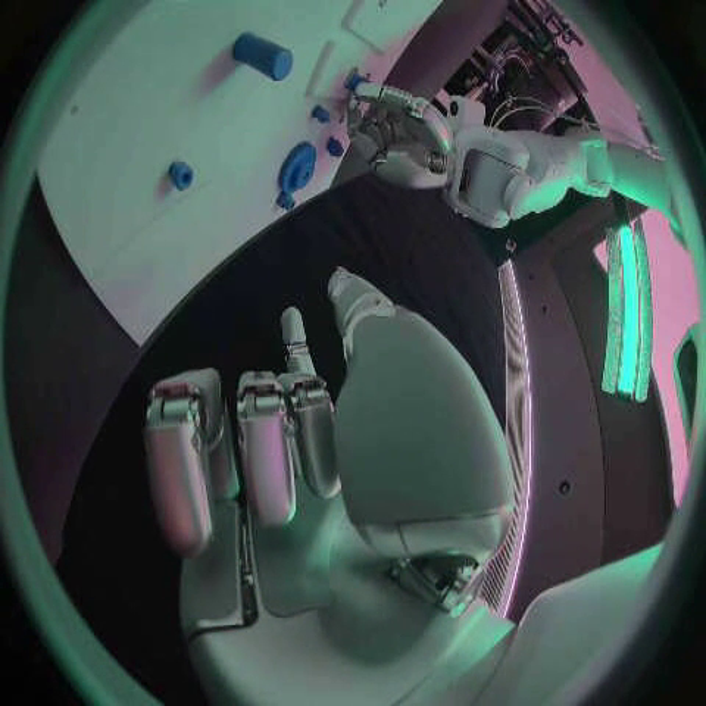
**Question:** the depth at the spot at pixel (200, 283)? Answer in meters. Tell me briefly.
**Answer:** Close to 0.198 m.

**Question:** Find the distance between the spot at pixel (203, 216) and the camera. Answer in meters. Tell me briefly.
**Answer:** Estimated at 0.138 m.

**Question:** So how far away from us is the spot at pixel (334, 138) in this picture? Answer in meters. Tell me briefly.
**Answer:** Around 0.228 m.

**Question:** Depth estimate for the spot at pixel (236, 184), please. Answer in meters. Tell me briefly.
**Answer:** Around 0.149 m.

**Question:** How far does the camera sit from the spot at pixel (302, 165)? Answer in meters. Answer in a sentence.
**Answer:** It's 0.200 m away.

**Question:** Please report the distance between the lens and the spot at pixel (322, 169). Answer in meters. Tell me briefly.
**Answer:** 0.281 m, roughly.

**Question:** camera to the spot at pixel (219, 250) distance pls
Answer in meters. Tell me briefly.
**Answer:** Approximately 0.196 m.

